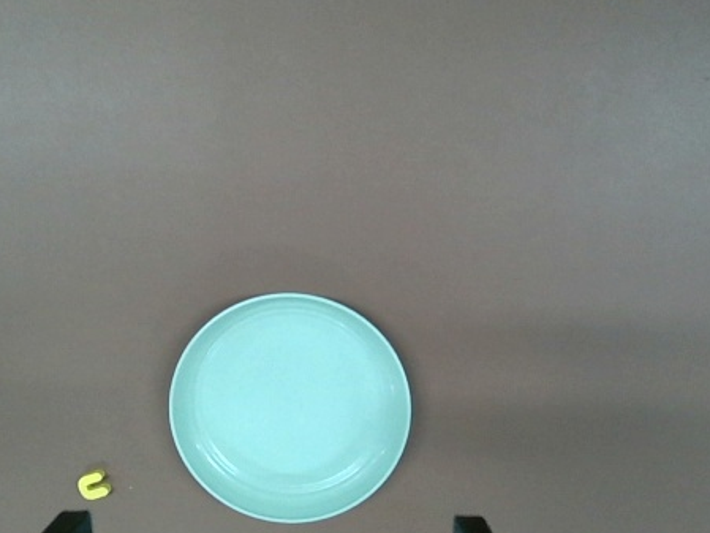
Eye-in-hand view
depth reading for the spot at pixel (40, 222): 48.8 centimetres
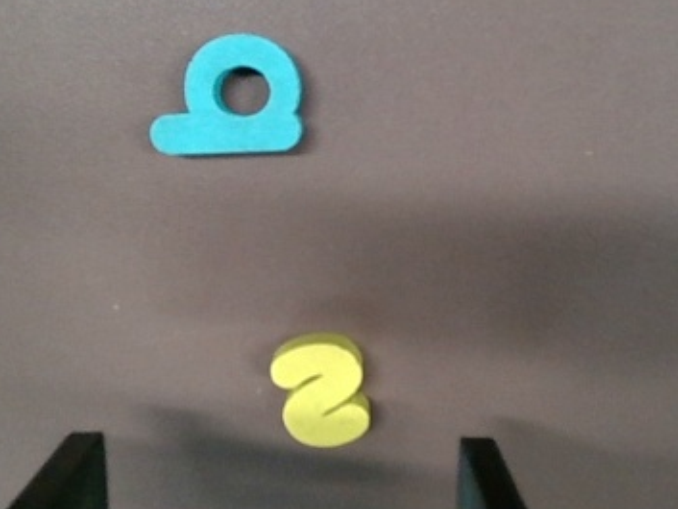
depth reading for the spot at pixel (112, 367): 17.9 centimetres
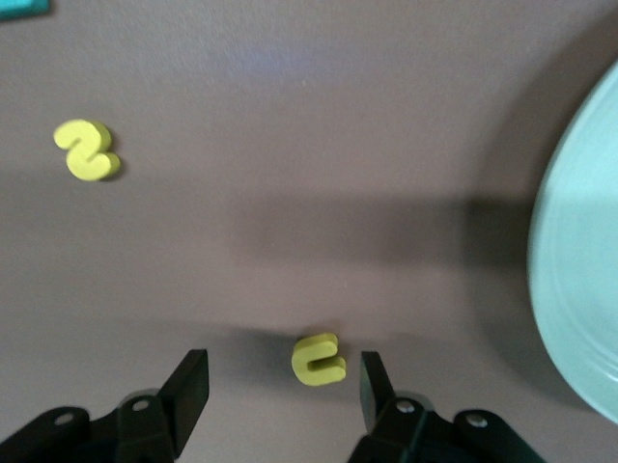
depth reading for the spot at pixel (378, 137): 15.5 centimetres
